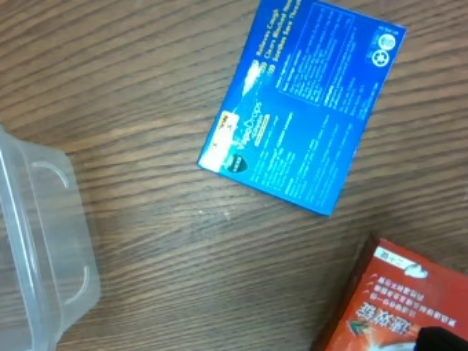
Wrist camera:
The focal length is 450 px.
How wide should I open the fingers to get around the blue box at (321, 51), in inches?
Answer:
3.1 inches
Say the depth of the red box at (409, 295). (Unit: inches)
Answer:
9.5 inches
the depth at the blue box at (321, 51), in inches?
Answer:
9.8 inches
Along whichever side is longest, how long is the blue box at (321, 51), in inches?
Answer:
4.4 inches
